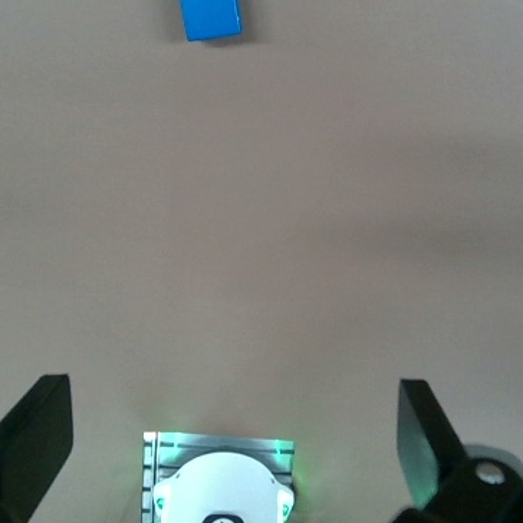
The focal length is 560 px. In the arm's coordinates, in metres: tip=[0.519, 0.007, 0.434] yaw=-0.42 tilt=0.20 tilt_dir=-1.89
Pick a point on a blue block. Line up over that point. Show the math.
Blue block: at (209, 3)
Where the gripper would land: (253, 117)
Gap right in the image ≈ -0.036 m
Gap up in the image ≈ 0.113 m
Image right, in the arm's axes = (cos(yaw), sin(yaw)) = (cos(-0.42), sin(-0.42)) = (0.913, -0.408)
Image up, in the arm's axes = (-sin(yaw), cos(yaw)) = (0.408, 0.913)
Move = gap right × image right + gap up × image up = -0.036 × (0.913, -0.408) + 0.113 × (0.408, 0.913) = (0.013, 0.118) m
Goal = tip + move = (0.519, 0.007) + (0.013, 0.118) = (0.532, 0.125) m
Length of the move = √(0.013² + 0.118²) = 0.119 m
Lined up already (within 0.02 m)? 0.119 ≥ 0.02, so no
